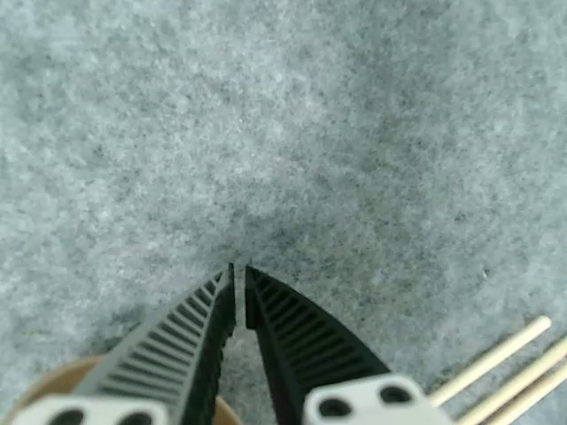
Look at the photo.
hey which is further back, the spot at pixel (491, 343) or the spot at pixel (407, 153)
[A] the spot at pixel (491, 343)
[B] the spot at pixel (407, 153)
A
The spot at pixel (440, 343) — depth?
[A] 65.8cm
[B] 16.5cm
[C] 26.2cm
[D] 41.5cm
B
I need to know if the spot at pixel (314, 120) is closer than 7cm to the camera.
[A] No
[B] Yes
A
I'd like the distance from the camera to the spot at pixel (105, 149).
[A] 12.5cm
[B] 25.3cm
A
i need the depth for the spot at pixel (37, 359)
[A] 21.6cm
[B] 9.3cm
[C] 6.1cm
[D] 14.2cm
D
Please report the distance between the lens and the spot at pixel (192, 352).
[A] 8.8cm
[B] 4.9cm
A
